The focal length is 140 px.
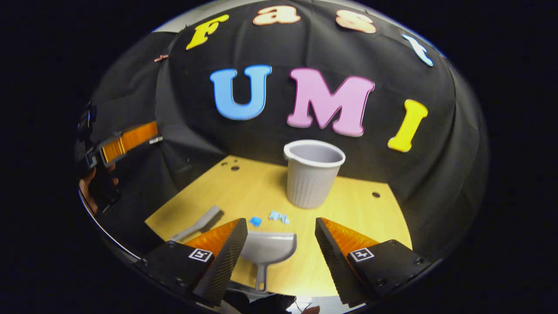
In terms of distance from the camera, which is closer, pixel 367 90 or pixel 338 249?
pixel 338 249

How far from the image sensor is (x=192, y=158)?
2.160ft

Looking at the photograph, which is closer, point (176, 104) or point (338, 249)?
point (338, 249)

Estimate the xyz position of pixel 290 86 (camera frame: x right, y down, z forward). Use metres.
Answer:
(0.035, -0.277, 0.402)

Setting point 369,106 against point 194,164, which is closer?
point 369,106

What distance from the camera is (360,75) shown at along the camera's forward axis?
0.300 meters

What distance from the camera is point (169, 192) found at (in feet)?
2.305

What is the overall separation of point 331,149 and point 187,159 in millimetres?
716

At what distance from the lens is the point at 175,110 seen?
498mm

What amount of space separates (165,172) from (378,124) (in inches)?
42.45

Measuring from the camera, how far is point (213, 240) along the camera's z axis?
0.278 ft

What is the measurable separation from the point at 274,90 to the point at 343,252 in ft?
1.636

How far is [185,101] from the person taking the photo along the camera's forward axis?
1.637 ft

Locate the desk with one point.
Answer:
(348, 205)

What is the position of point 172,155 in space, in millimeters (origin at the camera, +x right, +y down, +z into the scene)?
(-585, -33, 599)

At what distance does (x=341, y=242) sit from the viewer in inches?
3.29

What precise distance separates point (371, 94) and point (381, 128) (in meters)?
0.140

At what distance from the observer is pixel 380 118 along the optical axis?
14.39 inches
